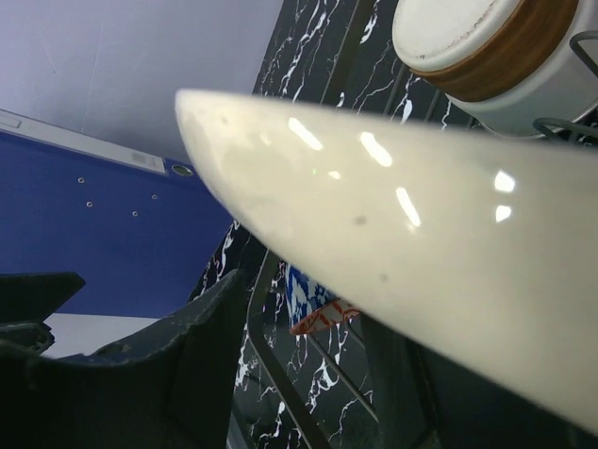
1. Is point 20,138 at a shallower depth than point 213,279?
Yes.
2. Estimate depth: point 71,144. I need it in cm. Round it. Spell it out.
Forty-two centimetres.
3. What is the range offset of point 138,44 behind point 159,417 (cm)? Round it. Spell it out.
Forty-five centimetres.
